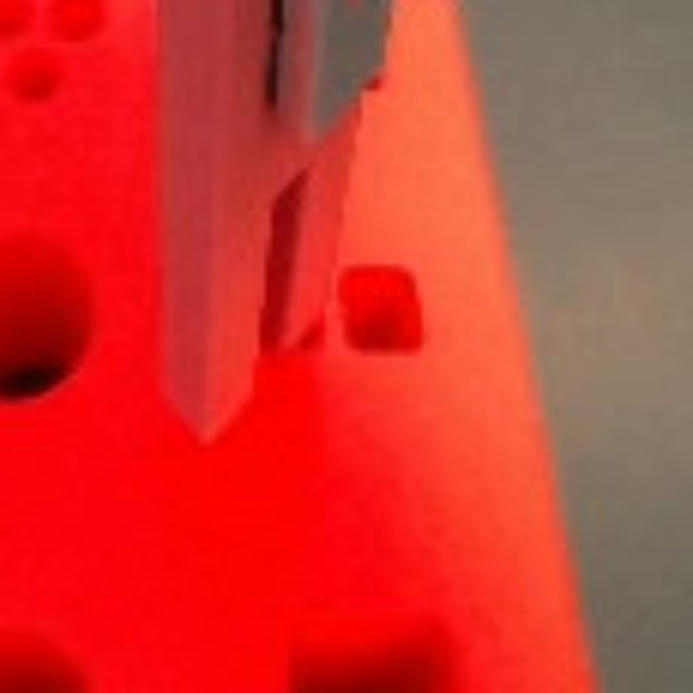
the point at (39, 623) vs the point at (635, 509) nearer: The point at (39, 623)
the point at (135, 485) depth value: 0.20 meters
distance camera to the point at (268, 473): 0.21 meters
lens-to-point at (123, 497) distance: 0.20 meters
distance from the point at (39, 623) to the point at (135, 485): 0.03 meters
distance from camera to the point at (436, 623): 0.21 meters
